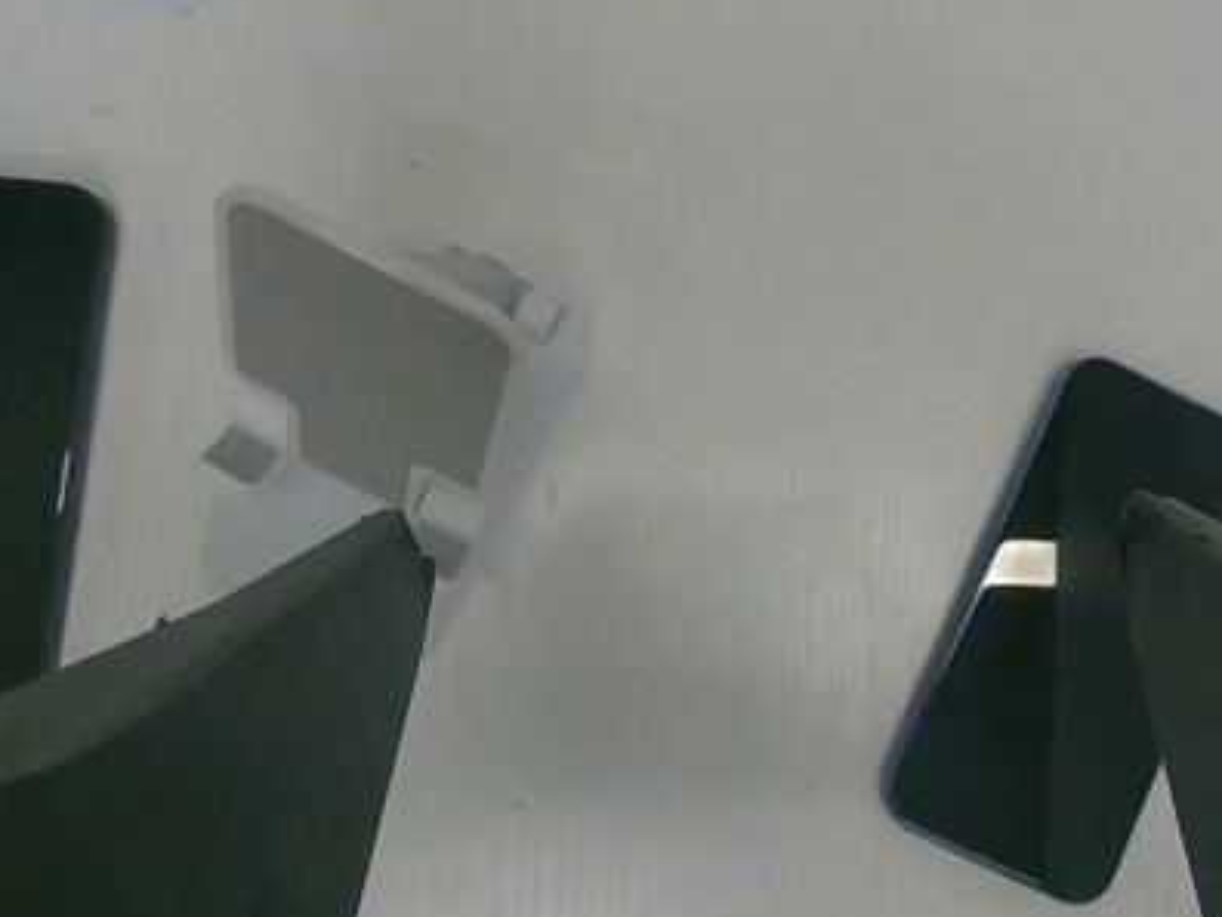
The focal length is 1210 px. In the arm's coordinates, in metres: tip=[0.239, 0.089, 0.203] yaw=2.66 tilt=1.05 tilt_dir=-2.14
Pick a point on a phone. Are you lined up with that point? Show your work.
Phone: pixel (1022, 757)
Where the gripper would land if lowered vertically: (688, 556)
Gap right in the picture ~ 0.094 m
Gap up in the picture ~ -0.056 m
Picture right, in the arm's axes = (cos(yaw), sin(yaw)) = (cos(2.66), sin(2.66)) = (-0.886, 0.463)
Picture up, in the arm's axes = (-sin(yaw), cos(yaw)) = (-0.463, -0.886)
Move = gap right * picture right + gap up * picture up = 0.094 * (-0.886, 0.463) + (-0.056) * (-0.463, -0.886) = (-0.057, 0.093) m
Target = tip + move = (0.239, 0.089) + (-0.057, 0.093) = (0.182, 0.182) m
Length of the move = sqrt((-0.057)**2 + 0.093**2) = 0.109 m
Lined up (within 0.02 m)? 0.109 >= 0.02, so no
